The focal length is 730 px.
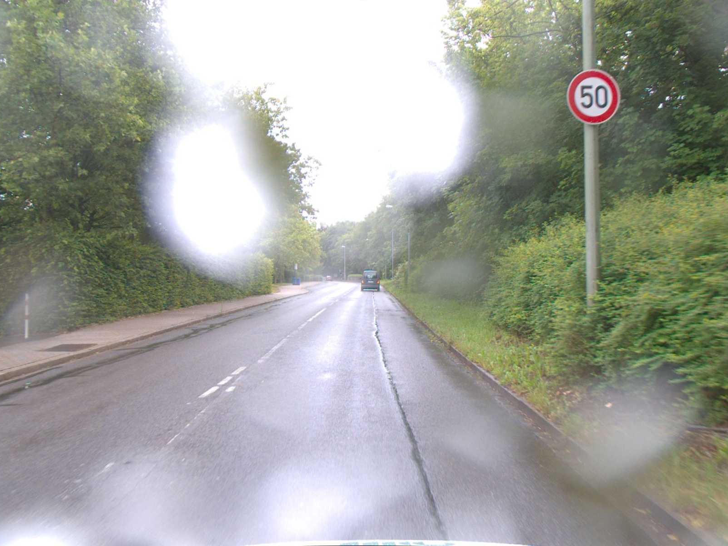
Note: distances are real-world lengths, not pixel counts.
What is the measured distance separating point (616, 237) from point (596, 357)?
316 centimetres

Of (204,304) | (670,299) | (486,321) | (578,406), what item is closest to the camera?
(670,299)

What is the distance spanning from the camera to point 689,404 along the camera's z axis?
20.6 ft

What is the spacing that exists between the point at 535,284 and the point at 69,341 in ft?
34.6

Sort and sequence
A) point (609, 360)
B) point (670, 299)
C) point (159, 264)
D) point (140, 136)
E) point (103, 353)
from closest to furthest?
point (670, 299) → point (609, 360) → point (103, 353) → point (140, 136) → point (159, 264)

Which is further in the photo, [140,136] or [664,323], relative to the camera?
[140,136]

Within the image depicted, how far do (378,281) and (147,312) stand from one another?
43.5m

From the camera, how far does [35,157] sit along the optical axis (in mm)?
16694

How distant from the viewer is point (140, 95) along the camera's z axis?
21777 millimetres

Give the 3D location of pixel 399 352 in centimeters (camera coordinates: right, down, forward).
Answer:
(67, 145, 1398)

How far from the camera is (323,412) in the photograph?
8.14 metres

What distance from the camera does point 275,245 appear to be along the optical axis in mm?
78149

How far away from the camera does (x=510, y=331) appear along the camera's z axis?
566 inches

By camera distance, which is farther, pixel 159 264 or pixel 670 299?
pixel 159 264

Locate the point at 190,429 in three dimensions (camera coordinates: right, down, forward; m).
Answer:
(-1.66, 1.43, 7.03)

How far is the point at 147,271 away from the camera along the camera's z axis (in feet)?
81.9

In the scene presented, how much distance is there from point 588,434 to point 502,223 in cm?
1427

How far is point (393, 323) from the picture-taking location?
71.1 feet

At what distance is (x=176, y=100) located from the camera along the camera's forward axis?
2264cm

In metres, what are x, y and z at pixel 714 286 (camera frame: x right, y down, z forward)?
(2.83, 0.10, 5.94)

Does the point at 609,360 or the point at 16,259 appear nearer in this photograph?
the point at 609,360

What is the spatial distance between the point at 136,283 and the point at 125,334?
19.0ft

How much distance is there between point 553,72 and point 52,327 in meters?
14.8
